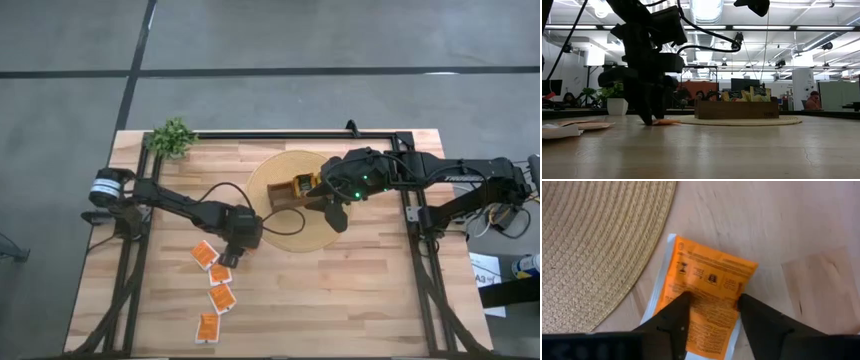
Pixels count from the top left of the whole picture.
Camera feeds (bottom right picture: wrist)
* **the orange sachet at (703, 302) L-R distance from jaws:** left 0.9 cm
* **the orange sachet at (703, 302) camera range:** 10.3 cm
